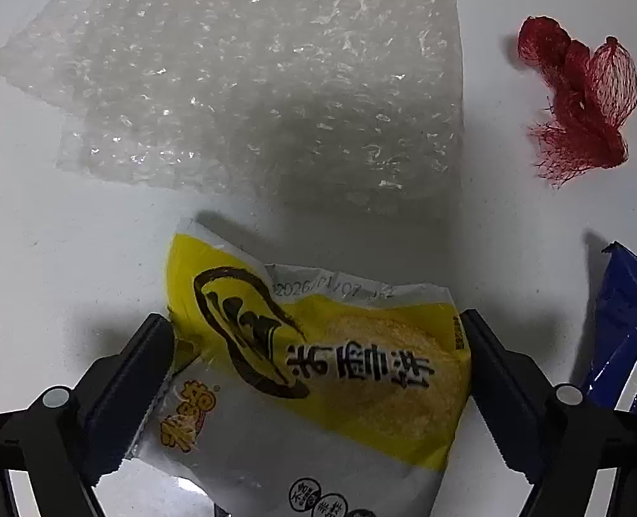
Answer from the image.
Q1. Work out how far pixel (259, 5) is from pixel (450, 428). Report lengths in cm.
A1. 18.0 cm.

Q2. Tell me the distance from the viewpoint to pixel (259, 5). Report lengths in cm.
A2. 14.9 cm.

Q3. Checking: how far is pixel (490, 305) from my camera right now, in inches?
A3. 5.2 in.

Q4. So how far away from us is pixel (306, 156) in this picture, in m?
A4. 0.137 m.

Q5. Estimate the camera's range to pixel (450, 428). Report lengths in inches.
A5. 3.3 in.

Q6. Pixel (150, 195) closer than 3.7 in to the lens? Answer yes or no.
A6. No.

